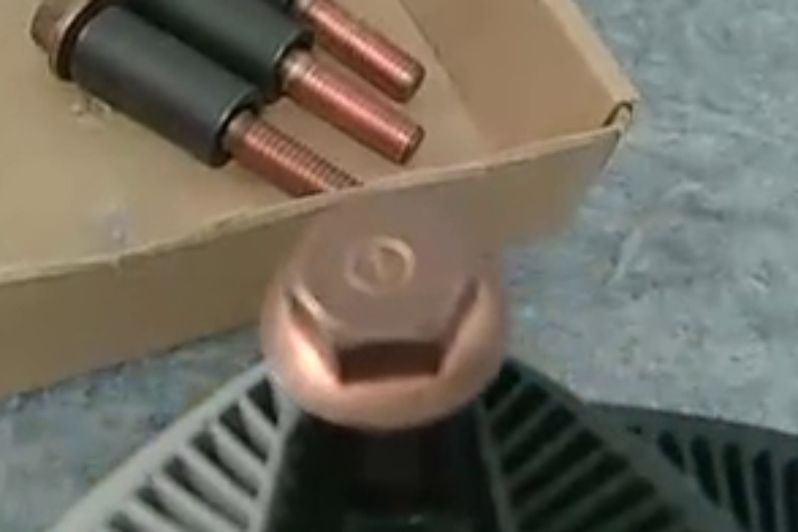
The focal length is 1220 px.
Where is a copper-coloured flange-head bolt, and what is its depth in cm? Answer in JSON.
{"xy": [381, 327], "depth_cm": 11.1}
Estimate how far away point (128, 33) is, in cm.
26.0
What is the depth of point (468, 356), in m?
0.114
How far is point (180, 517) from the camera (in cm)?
10.2
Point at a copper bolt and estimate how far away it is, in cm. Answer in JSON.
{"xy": [316, 85], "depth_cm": 27.0}
